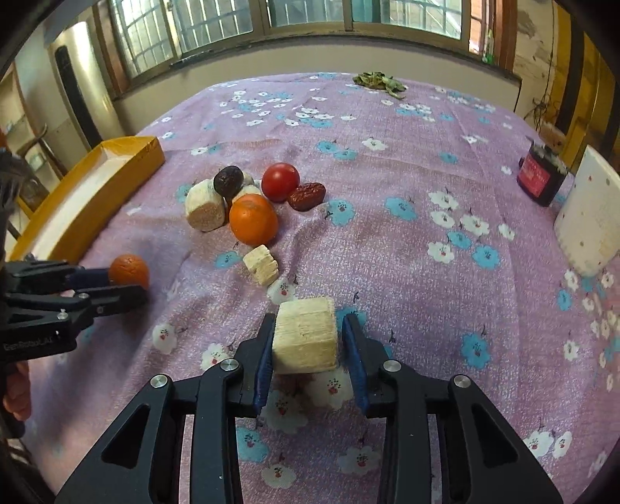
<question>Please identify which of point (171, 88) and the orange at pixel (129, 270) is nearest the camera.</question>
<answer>orange at pixel (129, 270)</answer>
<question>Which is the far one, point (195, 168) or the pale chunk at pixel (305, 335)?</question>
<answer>point (195, 168)</answer>
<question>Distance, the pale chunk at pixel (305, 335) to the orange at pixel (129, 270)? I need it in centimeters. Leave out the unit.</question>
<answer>12.8</answer>
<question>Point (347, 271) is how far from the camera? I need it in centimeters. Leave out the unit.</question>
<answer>14.6</answer>
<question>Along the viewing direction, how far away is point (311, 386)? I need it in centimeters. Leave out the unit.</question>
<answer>10.9</answer>
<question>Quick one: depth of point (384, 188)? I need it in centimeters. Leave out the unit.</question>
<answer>18.6</answer>
